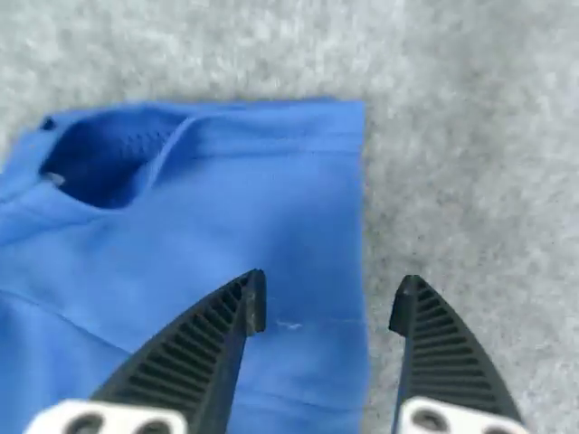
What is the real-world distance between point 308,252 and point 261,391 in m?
0.052

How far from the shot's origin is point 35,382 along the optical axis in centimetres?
13.6

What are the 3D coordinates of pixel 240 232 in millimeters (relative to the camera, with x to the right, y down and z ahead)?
(-15, 6, 136)

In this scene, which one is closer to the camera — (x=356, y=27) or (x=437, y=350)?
(x=437, y=350)

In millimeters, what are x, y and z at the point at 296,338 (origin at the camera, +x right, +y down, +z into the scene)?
(4, 45, 147)

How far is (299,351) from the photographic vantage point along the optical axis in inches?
5.82

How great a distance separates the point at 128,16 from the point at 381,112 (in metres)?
0.087

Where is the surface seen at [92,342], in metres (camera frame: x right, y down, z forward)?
(-0.063, 0.042, 0.136)

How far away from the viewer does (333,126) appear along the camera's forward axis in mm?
136

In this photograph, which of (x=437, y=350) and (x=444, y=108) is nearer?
(x=437, y=350)

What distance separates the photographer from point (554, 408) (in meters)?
0.177

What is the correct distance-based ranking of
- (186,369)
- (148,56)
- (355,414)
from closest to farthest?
(186,369) < (148,56) < (355,414)

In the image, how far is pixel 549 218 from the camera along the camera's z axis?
6.27 inches

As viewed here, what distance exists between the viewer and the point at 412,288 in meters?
0.120

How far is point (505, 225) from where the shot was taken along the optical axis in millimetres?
157

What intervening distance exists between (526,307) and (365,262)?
0.070m

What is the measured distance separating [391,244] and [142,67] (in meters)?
0.105

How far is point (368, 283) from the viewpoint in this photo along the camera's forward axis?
155 millimetres

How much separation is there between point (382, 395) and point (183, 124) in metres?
0.128

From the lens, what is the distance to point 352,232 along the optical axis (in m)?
0.148

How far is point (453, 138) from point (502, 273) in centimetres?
5.7

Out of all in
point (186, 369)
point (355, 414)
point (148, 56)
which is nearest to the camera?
point (186, 369)
